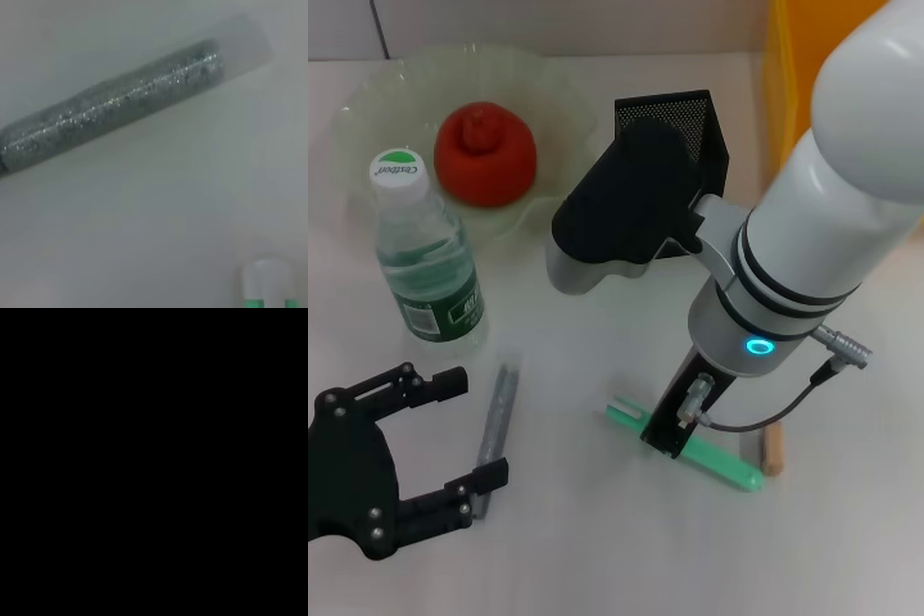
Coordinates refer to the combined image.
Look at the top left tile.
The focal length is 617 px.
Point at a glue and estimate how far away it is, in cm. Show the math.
Position in the image: (91, 118)
Endpoints: (56, 104), (74, 146)
Span in pixels = sqrt((74 - 56)**2 + (146 - 104)**2) = 46 px
Physical span ~ 1.5 cm
Distance = focal length * physical span / span in pixels = 617 * 1.5 / 46 = 20.1 cm
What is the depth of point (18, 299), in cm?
20.2
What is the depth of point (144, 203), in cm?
20.7
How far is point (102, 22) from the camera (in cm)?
22.4
